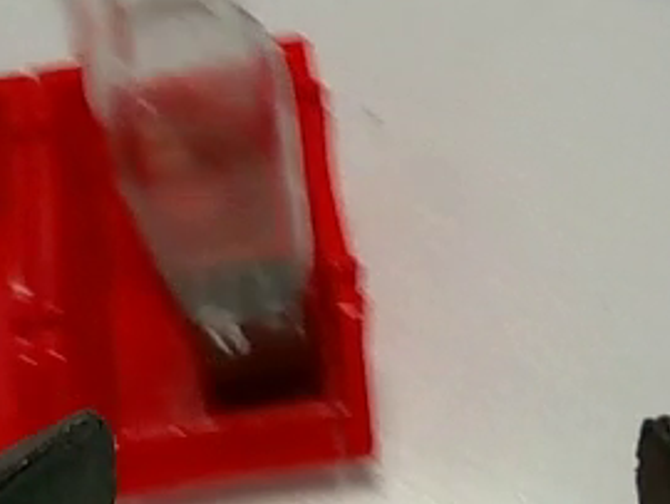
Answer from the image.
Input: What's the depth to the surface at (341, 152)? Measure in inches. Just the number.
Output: 19.6
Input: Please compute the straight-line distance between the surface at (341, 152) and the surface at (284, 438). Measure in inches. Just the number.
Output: 6.6
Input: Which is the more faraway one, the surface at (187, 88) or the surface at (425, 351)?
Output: surface at (425, 351)
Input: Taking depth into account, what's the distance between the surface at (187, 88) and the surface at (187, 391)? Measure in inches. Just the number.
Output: 7.5
